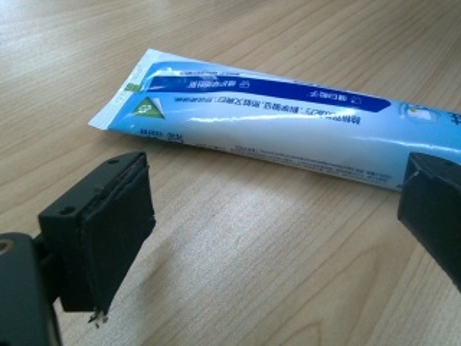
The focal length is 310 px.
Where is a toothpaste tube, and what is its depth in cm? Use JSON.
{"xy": [345, 133], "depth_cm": 12.3}
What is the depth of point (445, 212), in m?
0.079
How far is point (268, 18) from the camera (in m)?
0.209
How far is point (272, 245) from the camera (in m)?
0.125
